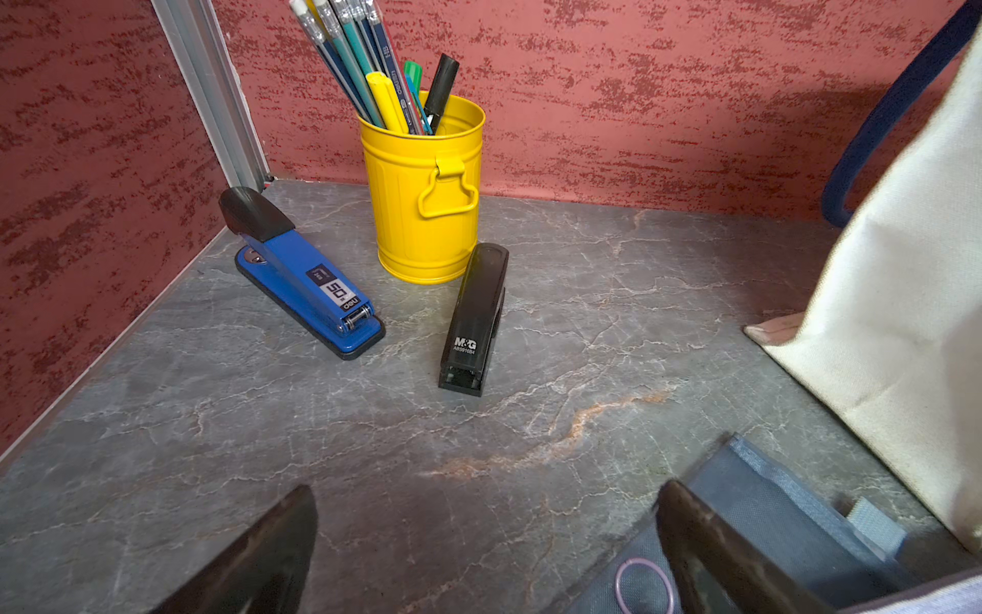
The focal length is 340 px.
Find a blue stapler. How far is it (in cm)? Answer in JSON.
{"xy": [277, 261], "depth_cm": 23.1}
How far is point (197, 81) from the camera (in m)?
0.339
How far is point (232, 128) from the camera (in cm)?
36.9
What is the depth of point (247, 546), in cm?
7.1
